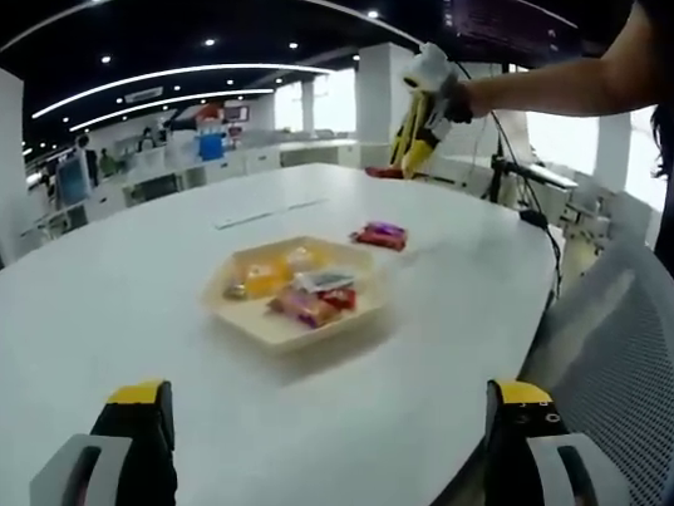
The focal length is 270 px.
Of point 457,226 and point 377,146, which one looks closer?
point 457,226

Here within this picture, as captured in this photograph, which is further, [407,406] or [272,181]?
[272,181]

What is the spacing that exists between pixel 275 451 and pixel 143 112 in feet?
24.22

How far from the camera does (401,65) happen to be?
3.58m

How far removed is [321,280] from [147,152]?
235.8 cm

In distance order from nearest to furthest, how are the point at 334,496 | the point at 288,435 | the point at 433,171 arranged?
the point at 334,496
the point at 288,435
the point at 433,171

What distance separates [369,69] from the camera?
3836 millimetres

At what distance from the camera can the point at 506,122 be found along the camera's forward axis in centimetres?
75.6

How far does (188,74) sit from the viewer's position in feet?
13.52

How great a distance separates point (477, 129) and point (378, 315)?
468.5cm

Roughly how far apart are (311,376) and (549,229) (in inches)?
29.11

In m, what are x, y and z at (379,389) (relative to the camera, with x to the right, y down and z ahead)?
(0.037, 0.114, 0.199)

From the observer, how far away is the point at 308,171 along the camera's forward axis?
1159 mm

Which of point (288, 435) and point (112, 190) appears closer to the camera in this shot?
point (288, 435)

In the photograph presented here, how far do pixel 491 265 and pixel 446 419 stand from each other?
0.994 ft

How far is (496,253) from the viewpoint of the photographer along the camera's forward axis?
0.43 m

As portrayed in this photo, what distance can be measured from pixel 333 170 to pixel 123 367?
1121 mm

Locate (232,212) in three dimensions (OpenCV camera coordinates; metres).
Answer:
(-0.264, -0.105, 0.637)

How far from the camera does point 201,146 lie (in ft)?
7.12

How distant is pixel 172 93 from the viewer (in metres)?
4.60

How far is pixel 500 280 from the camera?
34.8 cm

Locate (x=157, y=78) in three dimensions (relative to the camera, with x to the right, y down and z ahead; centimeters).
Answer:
(-367.7, -375.8, 368.5)

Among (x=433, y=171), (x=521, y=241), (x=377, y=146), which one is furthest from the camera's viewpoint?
(x=433, y=171)
